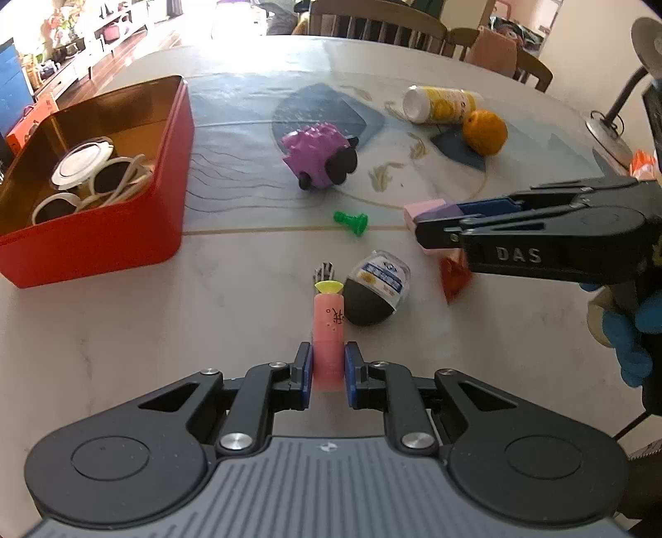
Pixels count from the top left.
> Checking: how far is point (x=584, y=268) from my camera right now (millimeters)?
The camera is 85 millimeters from point (x=584, y=268).
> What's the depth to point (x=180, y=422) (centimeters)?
Around 6.2 centimeters.
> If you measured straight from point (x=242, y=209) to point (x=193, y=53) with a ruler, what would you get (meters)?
Approximately 0.399 meters.
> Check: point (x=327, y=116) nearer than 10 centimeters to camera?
No.
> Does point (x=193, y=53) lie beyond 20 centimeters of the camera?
Yes.
